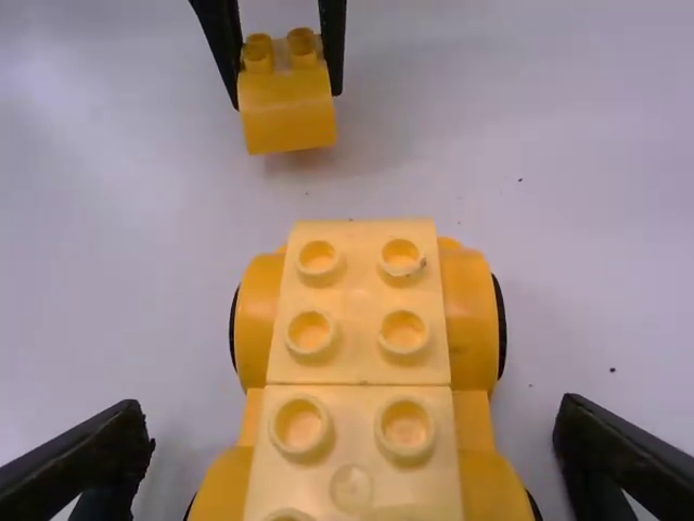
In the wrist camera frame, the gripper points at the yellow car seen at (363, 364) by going up.
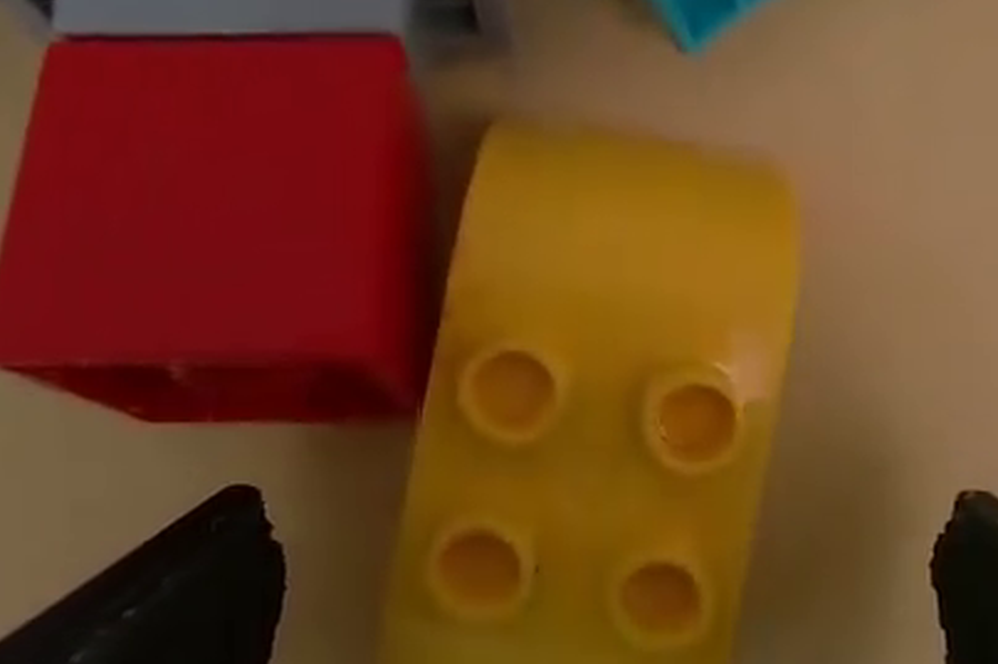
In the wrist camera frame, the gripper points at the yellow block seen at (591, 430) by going up.
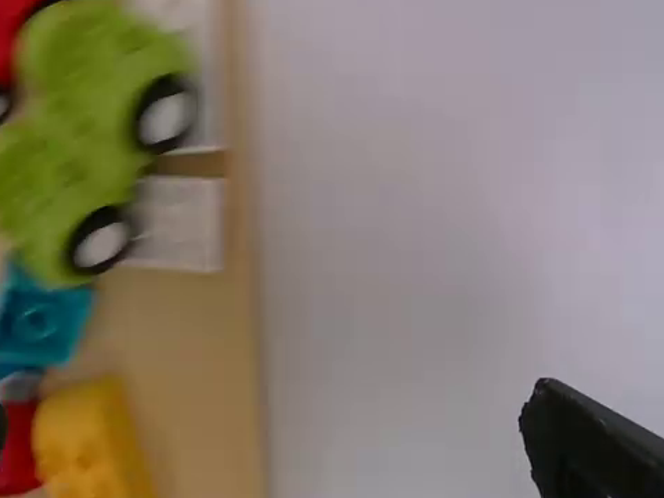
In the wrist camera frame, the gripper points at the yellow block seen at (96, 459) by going down.
